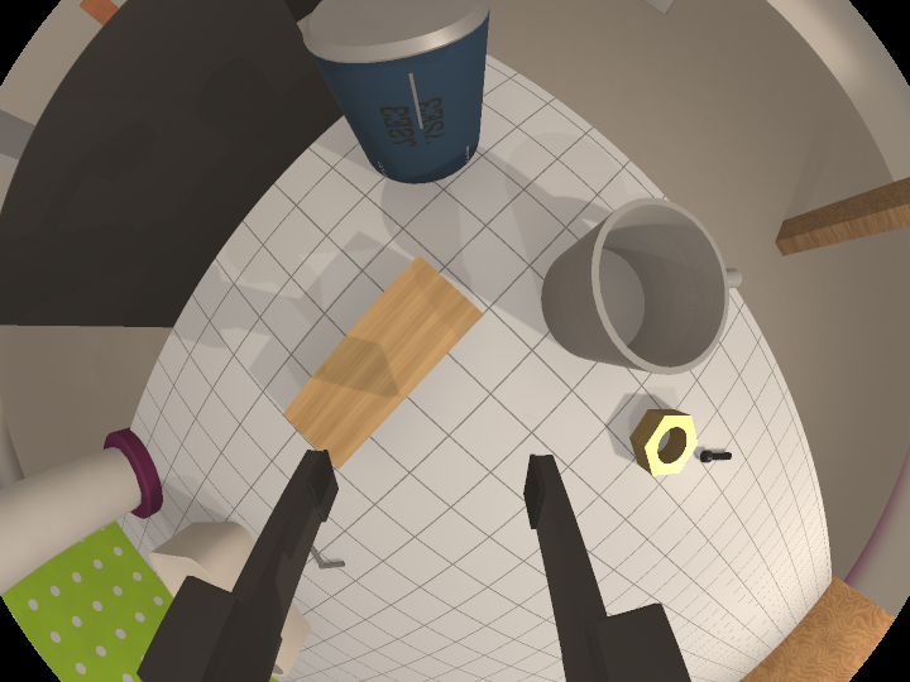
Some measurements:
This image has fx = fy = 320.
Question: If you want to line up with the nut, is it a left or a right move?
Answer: right

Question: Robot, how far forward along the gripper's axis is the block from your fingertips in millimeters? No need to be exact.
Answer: 57

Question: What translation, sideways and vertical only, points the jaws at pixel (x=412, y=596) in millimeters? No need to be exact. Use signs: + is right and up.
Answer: (-22, -165)

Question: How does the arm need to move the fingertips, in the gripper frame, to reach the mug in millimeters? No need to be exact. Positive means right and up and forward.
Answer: (124, 46, 96)

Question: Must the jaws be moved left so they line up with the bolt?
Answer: no

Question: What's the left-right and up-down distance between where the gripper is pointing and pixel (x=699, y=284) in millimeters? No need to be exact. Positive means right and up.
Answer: (125, 61)

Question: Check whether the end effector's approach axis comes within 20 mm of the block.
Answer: no

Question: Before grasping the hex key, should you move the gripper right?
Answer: no

